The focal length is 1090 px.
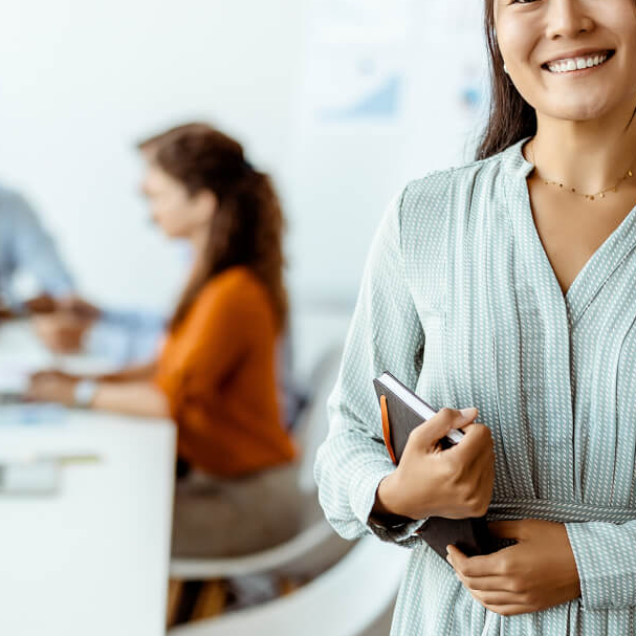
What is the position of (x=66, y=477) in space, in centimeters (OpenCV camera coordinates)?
(-51, 32, 220)

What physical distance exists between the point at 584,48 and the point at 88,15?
311 cm

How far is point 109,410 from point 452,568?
1679 millimetres

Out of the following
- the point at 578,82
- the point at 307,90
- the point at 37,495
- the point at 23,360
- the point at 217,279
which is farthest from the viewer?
the point at 307,90

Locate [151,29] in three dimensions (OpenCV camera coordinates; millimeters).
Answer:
(-585, -1011, 3834)

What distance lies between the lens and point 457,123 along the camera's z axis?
145 inches

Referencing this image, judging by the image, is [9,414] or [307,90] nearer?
[9,414]

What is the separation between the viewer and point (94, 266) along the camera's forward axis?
3.97 metres

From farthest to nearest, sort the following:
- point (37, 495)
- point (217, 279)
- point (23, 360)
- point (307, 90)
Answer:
point (307, 90) > point (23, 360) > point (217, 279) > point (37, 495)

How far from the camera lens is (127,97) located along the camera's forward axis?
154 inches

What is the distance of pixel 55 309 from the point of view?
378 cm

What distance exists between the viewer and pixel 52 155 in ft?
12.8

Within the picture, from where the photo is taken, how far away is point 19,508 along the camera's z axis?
202cm

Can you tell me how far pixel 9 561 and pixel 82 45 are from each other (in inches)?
97.7

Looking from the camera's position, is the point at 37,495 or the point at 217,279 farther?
the point at 217,279

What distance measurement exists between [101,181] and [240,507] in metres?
1.83

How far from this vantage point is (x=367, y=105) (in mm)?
3833

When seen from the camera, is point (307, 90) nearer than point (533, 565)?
No

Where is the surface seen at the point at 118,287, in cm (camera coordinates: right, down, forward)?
(-73, -11, 398)

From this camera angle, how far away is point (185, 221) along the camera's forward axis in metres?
2.57

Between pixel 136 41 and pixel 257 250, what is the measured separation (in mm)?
1604

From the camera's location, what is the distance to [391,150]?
3.83 m

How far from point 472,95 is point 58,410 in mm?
1581
